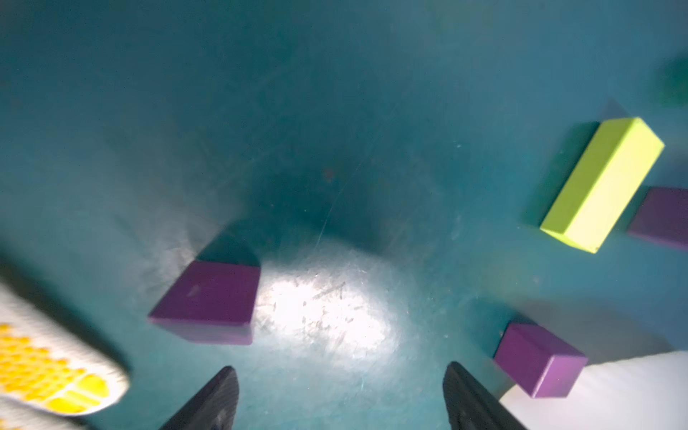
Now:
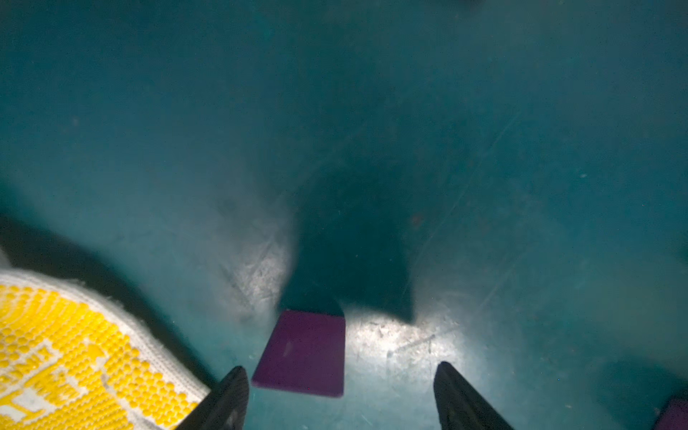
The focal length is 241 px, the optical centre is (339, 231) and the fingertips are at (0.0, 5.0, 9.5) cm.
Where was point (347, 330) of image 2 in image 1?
[262, 279]
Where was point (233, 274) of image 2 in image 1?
[132, 223]
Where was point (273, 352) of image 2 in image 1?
[177, 292]
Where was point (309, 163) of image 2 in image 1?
[221, 103]
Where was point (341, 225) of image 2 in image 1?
[255, 173]
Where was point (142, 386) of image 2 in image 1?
[0, 355]
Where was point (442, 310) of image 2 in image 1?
[351, 259]
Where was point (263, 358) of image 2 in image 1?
[165, 300]
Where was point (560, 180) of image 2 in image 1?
[443, 148]
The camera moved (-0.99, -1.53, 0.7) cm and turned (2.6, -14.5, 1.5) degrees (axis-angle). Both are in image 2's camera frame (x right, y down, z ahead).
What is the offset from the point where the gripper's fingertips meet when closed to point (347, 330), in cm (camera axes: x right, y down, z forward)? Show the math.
In image 1: (262, 279)
Lens distortion: small, but non-square pixels can throw off triangulation
Depth ≈ 11.3 cm
Right of the camera ≈ 0.4 cm
Down from the camera ≈ 4.3 cm
Offset = (right, down, depth) - fingertips = (0.4, 4.3, 11.3) - (0.0, 5.0, 9.5) = (0.4, -0.7, 1.8) cm
Between the fingers? no
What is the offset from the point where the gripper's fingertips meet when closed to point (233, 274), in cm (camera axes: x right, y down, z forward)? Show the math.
In image 1: (132, 223)
Lens distortion: small
With the camera's turn undone = (132, 223) rotated by (-2.6, 14.5, -1.5) degrees = (221, 238)
Parallax in y = 238 - 274 = -36 px
Pixels from centre = 238 - 231 = 7 px
Depth = (focal length × move down - pixels from centre × move ahead) / parallax = (241 × (-1.53) - 7 × 0.7) / (-36) = (-368.73 - 4.9) / (-36) = -373.63 / (-36) = 10.4 cm
Right of the camera ≈ -4.6 cm
Down from the camera ≈ 1.7 cm
Offset = (right, down, depth) - fingertips = (-4.6, 1.7, 10.4) - (0.0, 5.0, 9.5) = (-4.6, -3.3, 0.9) cm
Between the fingers? no
